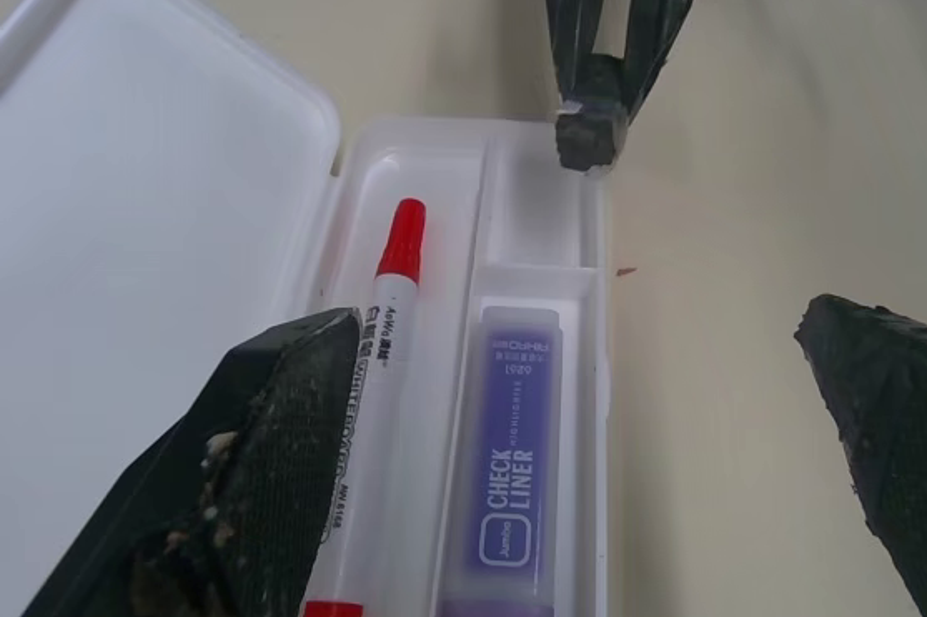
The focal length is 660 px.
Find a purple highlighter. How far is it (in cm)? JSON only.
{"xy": [496, 584], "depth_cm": 15.2}
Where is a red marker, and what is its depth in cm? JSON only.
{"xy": [350, 552], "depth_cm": 15.7}
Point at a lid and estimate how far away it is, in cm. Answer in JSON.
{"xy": [168, 152], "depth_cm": 17.9}
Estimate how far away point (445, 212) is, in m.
0.22
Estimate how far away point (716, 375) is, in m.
0.20
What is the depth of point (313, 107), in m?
0.22
